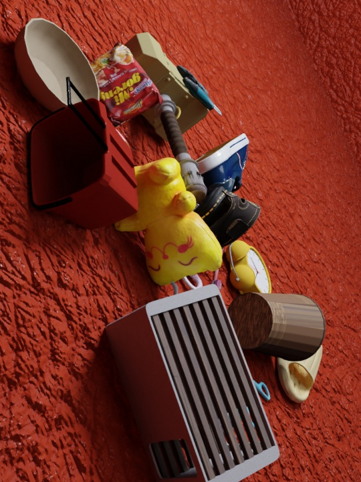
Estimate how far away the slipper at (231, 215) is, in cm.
106.5
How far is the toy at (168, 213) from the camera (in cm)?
93.0
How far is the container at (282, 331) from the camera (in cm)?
114.1
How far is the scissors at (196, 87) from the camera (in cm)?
111.1
